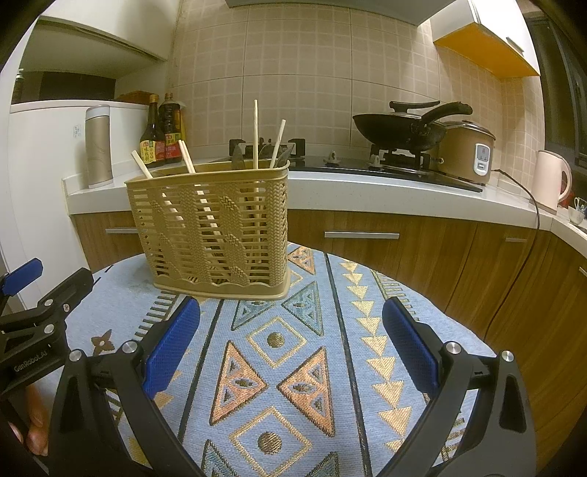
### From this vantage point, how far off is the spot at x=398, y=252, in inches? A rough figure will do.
17 in.

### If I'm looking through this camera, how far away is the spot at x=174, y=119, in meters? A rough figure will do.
0.70 m.

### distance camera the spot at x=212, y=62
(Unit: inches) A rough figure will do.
28 in.

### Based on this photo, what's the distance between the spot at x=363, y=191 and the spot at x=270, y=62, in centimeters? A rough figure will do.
77 cm.

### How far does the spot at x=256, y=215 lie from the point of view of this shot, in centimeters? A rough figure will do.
21 cm.

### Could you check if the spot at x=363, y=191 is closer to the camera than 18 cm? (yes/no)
No.

